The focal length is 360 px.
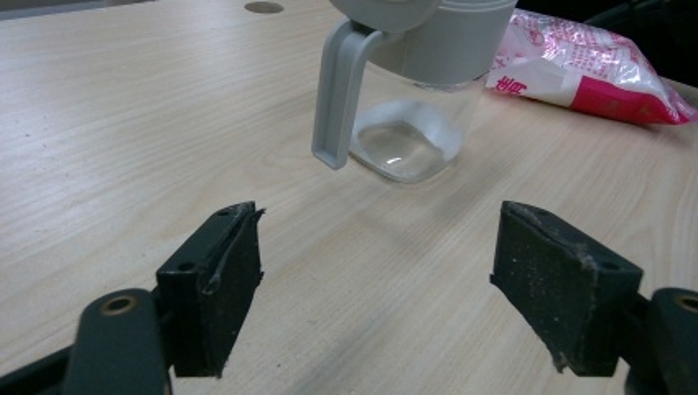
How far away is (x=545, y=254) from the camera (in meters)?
0.078

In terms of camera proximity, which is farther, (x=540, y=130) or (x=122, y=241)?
(x=540, y=130)

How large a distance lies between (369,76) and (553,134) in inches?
7.37

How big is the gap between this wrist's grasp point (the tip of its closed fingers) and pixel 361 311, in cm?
6.3

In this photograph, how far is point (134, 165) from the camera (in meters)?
0.213

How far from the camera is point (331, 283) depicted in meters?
0.168

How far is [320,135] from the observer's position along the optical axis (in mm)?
191

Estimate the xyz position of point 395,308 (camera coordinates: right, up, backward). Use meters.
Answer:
(0.021, -0.050, -0.162)

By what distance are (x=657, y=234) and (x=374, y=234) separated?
0.585 ft

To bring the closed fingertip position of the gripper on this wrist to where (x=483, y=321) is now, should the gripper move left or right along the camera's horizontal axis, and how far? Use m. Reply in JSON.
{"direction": "right", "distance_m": 0.051}

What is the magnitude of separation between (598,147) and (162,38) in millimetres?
410

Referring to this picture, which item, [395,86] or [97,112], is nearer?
[395,86]

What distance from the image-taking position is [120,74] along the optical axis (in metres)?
0.291

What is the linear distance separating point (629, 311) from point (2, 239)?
23.7 cm

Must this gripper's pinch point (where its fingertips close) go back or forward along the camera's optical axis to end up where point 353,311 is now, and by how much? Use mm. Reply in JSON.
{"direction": "forward", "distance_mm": 45}

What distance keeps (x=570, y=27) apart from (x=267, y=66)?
11.33 inches

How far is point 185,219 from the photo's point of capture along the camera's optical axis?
18.7 centimetres

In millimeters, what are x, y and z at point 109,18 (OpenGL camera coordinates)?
(-254, 190, -376)

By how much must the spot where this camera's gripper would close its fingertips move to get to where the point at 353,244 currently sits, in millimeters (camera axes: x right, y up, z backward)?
(-8, -17, -73)

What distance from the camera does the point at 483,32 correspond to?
166mm

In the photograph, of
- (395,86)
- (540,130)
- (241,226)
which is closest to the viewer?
(241,226)

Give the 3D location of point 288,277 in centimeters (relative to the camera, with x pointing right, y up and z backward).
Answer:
(-2.8, -3.7, -16.8)

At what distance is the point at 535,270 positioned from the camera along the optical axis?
8.1cm

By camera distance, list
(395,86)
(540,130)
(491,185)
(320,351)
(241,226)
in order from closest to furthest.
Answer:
(241,226)
(320,351)
(395,86)
(491,185)
(540,130)

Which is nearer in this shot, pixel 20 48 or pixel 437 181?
pixel 437 181

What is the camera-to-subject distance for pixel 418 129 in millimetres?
204

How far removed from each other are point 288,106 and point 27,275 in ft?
0.623
